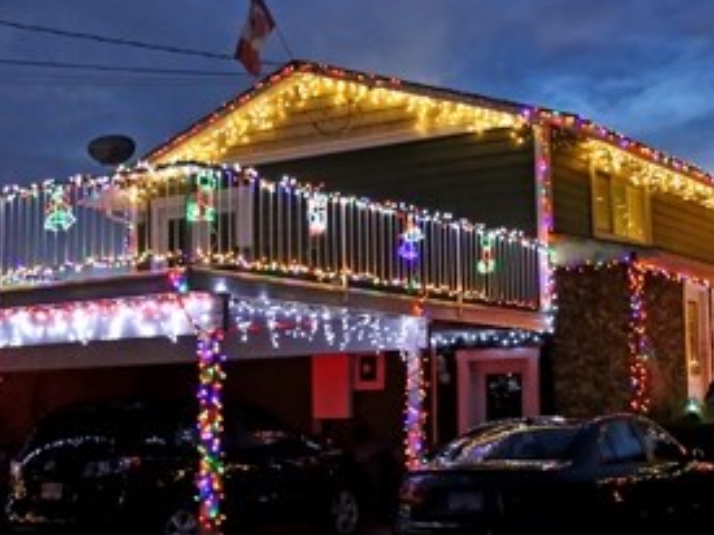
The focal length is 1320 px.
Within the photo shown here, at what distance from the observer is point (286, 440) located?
14232 millimetres

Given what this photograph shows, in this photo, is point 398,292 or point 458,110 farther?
point 458,110

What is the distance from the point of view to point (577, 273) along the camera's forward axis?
1804 centimetres

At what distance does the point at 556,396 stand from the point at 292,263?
252 inches

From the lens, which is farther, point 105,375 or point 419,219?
point 105,375

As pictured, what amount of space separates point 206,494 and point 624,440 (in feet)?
12.2

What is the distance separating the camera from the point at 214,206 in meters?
12.2

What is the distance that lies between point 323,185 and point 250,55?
14.2ft

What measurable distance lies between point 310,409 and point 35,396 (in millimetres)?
4235

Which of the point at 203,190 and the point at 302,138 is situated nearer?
the point at 203,190

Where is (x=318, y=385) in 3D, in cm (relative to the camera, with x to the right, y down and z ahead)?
(-54, 162, 1807)

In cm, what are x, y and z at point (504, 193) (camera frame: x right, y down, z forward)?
(208, -104, 1859)

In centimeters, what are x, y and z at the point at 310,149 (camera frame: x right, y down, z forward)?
(-74, -185, 2070)

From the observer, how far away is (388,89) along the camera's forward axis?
1935 cm

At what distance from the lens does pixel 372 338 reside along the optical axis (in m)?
16.0

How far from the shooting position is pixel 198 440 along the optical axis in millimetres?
13094

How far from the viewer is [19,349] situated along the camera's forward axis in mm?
18925

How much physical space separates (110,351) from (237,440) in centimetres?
521

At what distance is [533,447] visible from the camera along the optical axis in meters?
11.3

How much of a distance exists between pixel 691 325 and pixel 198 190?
9995 millimetres

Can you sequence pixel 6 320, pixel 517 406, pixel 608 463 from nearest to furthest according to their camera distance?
pixel 608 463 → pixel 6 320 → pixel 517 406

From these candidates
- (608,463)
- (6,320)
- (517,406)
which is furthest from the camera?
(517,406)

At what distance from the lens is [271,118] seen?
832 inches
